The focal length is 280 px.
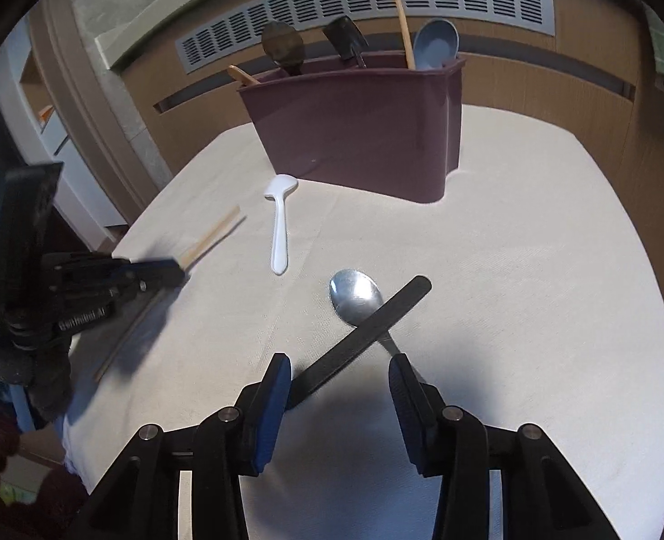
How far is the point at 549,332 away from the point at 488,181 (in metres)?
0.14

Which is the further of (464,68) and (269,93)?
(464,68)

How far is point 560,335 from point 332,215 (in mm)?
180

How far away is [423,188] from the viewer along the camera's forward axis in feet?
0.63

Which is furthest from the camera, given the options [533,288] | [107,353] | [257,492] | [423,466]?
[107,353]

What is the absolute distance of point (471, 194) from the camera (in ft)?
0.65

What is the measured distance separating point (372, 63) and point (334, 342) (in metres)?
0.23

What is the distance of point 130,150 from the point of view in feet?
1.54

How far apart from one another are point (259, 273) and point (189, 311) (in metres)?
0.06

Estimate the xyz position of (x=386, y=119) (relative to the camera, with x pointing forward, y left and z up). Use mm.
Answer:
(163, -35, 100)

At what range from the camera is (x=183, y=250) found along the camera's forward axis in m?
0.24

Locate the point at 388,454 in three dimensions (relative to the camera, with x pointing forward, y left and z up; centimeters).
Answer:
(10.5, -2.5, -8.3)

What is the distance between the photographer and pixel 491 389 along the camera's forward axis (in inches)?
4.36

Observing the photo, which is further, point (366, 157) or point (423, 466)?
point (366, 157)

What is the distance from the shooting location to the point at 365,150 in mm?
194

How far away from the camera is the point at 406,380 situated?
9.7cm

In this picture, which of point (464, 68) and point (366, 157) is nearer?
point (366, 157)

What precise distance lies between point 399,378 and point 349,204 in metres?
0.15

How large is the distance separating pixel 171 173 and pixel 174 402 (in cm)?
65.8

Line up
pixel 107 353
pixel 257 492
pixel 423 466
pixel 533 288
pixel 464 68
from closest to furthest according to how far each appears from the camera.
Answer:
pixel 423 466 → pixel 257 492 → pixel 533 288 → pixel 107 353 → pixel 464 68

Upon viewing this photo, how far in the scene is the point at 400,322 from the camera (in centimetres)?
14.6

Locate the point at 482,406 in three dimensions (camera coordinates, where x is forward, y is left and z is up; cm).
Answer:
(10.7, -7.2, -6.4)

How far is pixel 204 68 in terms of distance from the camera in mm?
366
